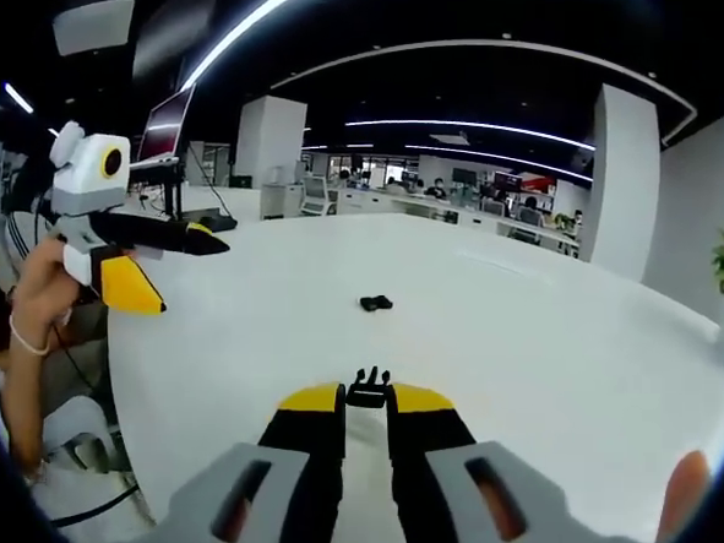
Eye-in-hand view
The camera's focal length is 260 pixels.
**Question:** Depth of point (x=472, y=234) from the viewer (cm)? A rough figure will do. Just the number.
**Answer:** 79

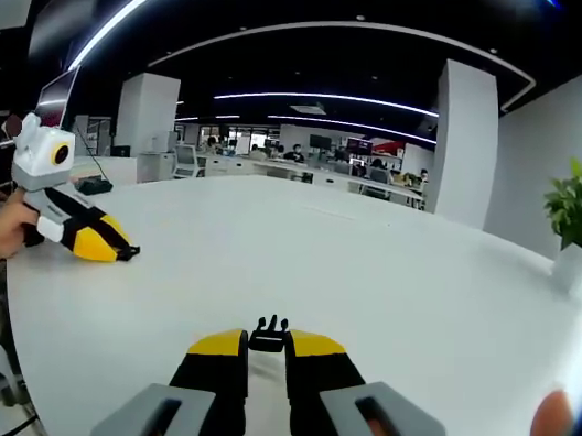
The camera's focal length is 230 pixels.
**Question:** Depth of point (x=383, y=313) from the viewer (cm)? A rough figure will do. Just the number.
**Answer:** 20

